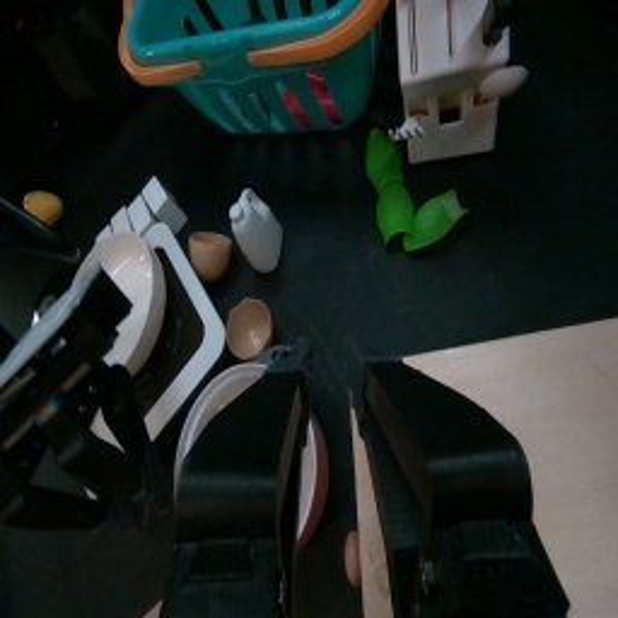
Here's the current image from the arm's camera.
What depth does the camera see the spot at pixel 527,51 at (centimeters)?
~37.2 cm
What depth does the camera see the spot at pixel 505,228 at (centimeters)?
~32.5 cm
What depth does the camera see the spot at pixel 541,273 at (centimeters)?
~30.3 cm
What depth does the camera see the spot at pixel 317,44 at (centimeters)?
~29.9 cm
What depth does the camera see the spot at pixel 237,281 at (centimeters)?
~41.2 cm
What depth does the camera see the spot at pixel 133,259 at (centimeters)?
~43.8 cm
